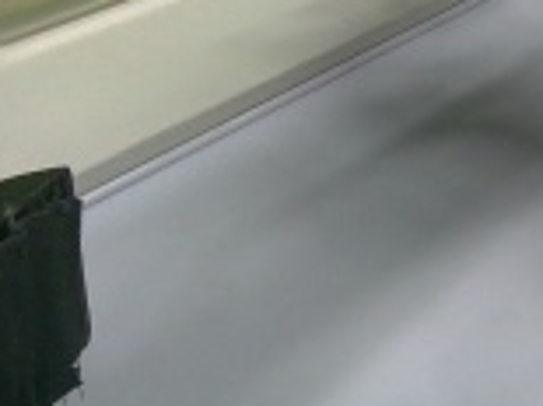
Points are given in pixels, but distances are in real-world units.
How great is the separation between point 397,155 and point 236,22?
0.07 m

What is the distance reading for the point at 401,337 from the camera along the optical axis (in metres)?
0.20

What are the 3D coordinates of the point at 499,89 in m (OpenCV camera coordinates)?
(0.087, -0.043, 0.280)

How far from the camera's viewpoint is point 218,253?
217 millimetres

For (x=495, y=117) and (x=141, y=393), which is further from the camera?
(x=495, y=117)

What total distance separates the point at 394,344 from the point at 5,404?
0.14 m

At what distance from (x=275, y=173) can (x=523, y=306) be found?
0.281 ft

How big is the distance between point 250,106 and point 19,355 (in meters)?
0.18

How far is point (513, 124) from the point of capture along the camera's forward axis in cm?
26.8

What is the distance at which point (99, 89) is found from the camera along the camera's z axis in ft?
0.77

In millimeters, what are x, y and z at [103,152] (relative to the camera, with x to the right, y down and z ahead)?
(-45, -14, 219)

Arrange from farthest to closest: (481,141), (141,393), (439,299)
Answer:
(481,141)
(439,299)
(141,393)

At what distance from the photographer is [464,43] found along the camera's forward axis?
0.972 ft

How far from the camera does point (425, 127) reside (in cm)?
26.1

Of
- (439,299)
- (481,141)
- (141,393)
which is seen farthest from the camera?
(481,141)

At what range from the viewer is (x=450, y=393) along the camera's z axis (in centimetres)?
19.6

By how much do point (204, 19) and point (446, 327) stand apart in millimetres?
132

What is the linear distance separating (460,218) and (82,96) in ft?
0.39

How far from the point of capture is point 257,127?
0.25 meters

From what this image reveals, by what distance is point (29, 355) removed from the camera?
0.08m

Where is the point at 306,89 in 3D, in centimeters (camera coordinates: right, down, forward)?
(1.3, -4.0, 26.4)

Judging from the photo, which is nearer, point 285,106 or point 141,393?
point 141,393

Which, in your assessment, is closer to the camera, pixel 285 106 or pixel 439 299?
pixel 439 299
